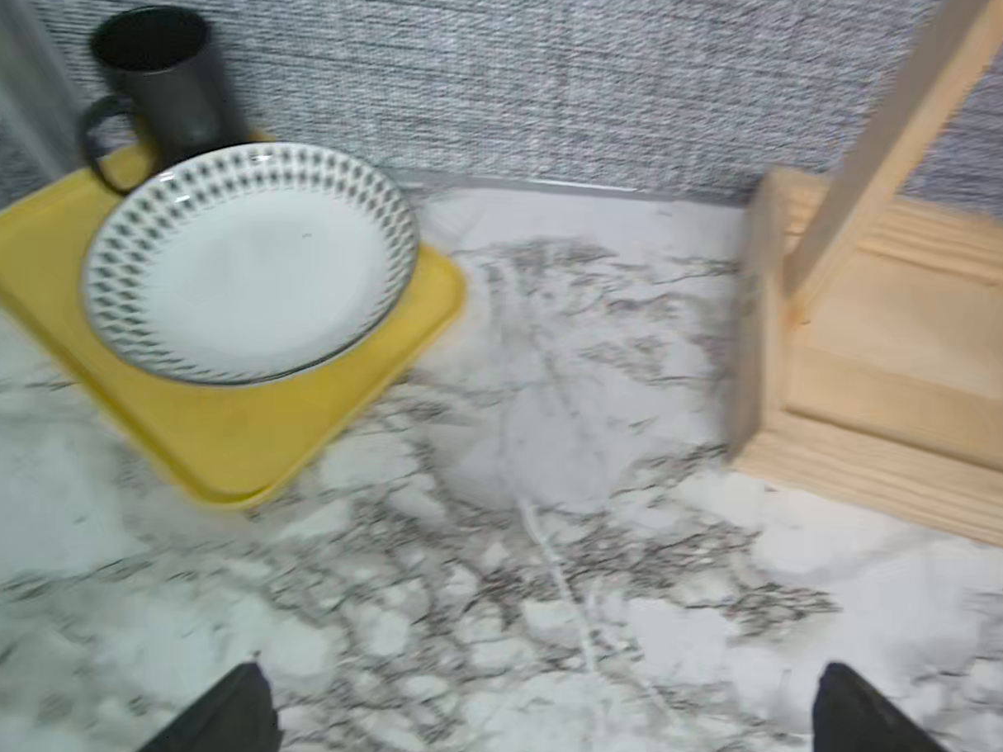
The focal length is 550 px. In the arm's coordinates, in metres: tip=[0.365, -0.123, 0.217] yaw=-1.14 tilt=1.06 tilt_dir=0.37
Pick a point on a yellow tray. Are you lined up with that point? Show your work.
Yellow tray: at (229, 442)
Going straight down, the gripper lands at: (483, 742)
Gap right in the image ≈ -0.155 m
Gap up in the image ≈ 0.139 m
Image right, in the arm's axes = (cos(yaw), sin(yaw)) = (cos(-1.14), sin(-1.14)) = (0.418, -0.909)
Image up, in the arm's axes = (-sin(yaw), cos(yaw)) = (0.909, 0.418)
Move = gap right * image right + gap up * image up = -0.155 * (0.418, -0.909) + 0.139 * (0.909, 0.418) = (0.062, 0.199) m
Target = tip + move = (0.365, -0.123) + (0.062, 0.199) = (0.427, 0.076) m
Length of the move = sqrt(0.062^2 + 0.199^2) = 0.208 m
Lined up (within 0.02 m)? 0.208 >= 0.02, so no
